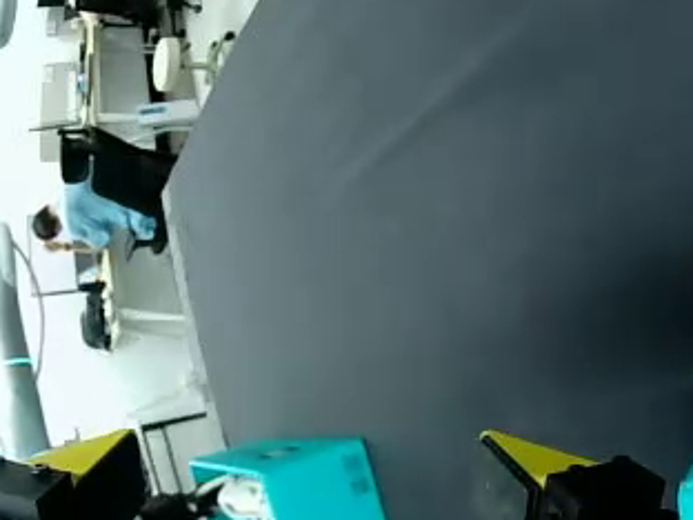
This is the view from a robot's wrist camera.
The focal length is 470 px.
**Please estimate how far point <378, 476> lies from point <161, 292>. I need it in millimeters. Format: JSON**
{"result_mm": 2959}

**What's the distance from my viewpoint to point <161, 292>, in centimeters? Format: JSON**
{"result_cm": 315.7}

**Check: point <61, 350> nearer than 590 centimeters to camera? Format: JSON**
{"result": true}

